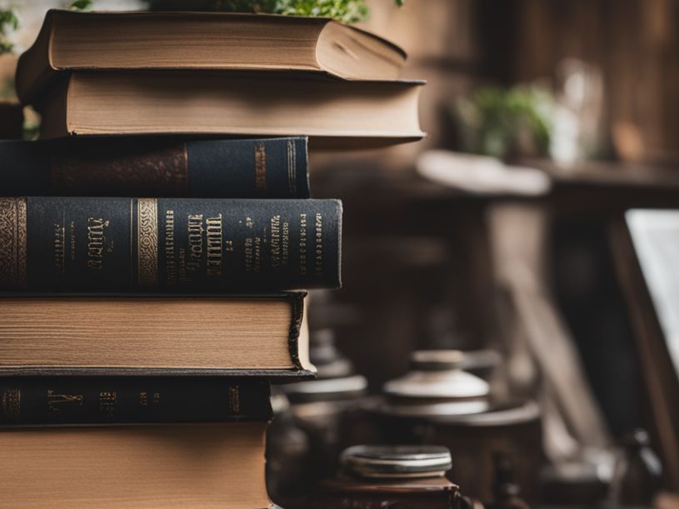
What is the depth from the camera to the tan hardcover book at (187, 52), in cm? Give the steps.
Opposite edges: (15, 72), (397, 45)
Actual size parallel to the image plane ≈ 31.0 cm
Apparent size = √((397 − 15)² + (72 − 45)²) = 383 px
Focal length ≈ 1130 px
Distance from the camera = focal length × actual size ÷ apparent size = 1130 × 31.0 ÷ 383 = 91.5 cm
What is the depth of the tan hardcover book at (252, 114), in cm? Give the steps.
Opposite edges: (40, 99), (418, 116)
Actual size parallel to the image plane ≈ 31.7 cm
Apparent size = √((418 − 40)² + (116 − 99)²) = 378 px
Distance from the camera = focal length × actual size ÷ apparent size = 1130 × 31.7 ÷ 378 = 94.8 cm
